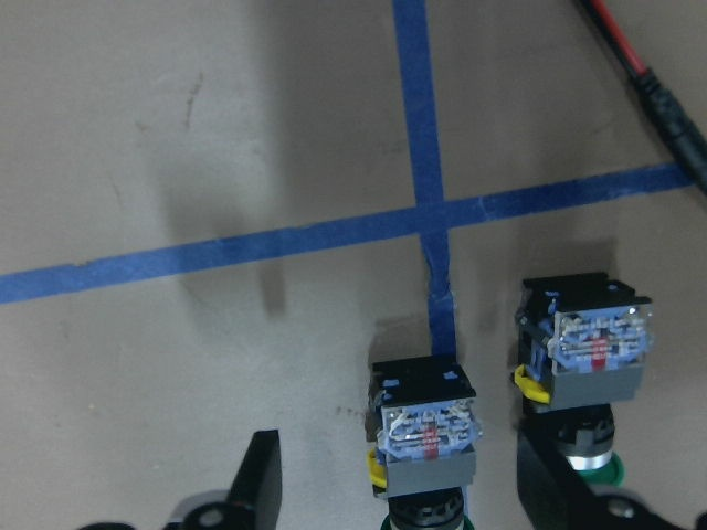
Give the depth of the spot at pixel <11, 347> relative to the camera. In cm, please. 17.8 cm.
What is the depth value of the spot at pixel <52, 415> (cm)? 18.9 cm.
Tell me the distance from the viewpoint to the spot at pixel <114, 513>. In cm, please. 20.9 cm.
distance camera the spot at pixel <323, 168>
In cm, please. 16.9 cm.
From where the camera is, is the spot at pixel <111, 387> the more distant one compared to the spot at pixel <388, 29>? Yep.
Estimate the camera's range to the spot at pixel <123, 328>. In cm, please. 18.1 cm.
